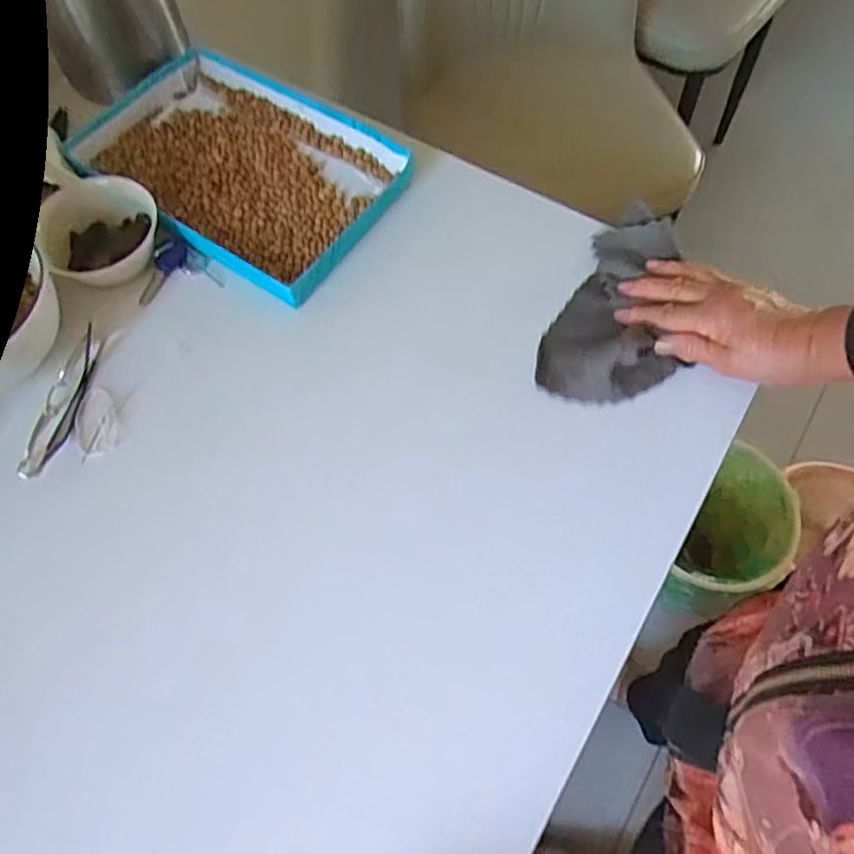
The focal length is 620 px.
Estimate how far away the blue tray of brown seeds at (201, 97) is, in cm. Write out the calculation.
Endpoints: (127, 94), (363, 237)
Real span ≈ 26.1 cm
Span in pixels = √((363 − 127)² + (237 − 94)²) = 276 px
Depth = focal length × real span ÷ span in pixels = 620 × 26.1 ÷ 276 = 58.6 cm
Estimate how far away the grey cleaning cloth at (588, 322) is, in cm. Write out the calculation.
Endpoints: (609, 226), (609, 403)
Real span ≈ 15.0 cm
Span in pixels = 403 − 226 = 177 px
Depth = focal length × real span ÷ span in pixels = 620 × 15.0 ÷ 177 = 52.5 cm
